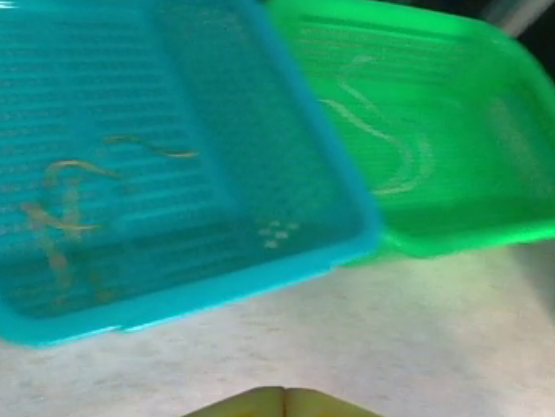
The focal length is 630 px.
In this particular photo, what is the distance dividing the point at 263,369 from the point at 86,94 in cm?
25.3

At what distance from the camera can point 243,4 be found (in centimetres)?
48.8

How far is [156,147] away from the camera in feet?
1.634

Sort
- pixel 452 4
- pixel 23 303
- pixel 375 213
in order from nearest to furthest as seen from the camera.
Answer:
pixel 23 303 < pixel 375 213 < pixel 452 4

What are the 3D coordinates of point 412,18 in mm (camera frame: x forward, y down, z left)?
(630, -192, -137)

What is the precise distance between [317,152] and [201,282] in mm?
155

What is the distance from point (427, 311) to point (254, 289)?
0.256m

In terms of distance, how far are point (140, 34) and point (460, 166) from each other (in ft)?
1.203

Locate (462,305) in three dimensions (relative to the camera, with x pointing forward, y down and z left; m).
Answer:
(0.580, 0.089, -0.171)

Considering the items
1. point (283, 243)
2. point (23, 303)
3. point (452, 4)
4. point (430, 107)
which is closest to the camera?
point (23, 303)

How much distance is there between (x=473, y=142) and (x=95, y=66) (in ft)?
1.431

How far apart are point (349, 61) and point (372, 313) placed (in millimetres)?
264

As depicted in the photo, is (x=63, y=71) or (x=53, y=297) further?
(x=63, y=71)

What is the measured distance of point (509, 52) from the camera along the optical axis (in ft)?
2.301

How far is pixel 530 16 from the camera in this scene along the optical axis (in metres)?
0.848

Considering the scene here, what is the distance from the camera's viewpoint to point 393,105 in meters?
0.690

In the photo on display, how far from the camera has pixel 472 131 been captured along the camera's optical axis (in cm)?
73.6

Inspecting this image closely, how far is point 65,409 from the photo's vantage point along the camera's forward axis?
36.7 centimetres

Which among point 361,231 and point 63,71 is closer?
point 361,231

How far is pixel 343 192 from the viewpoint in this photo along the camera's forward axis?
43.1cm

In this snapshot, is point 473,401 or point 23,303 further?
point 473,401

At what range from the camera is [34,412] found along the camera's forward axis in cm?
35.8

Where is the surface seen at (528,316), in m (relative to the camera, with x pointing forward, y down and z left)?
(0.616, 0.106, -0.246)
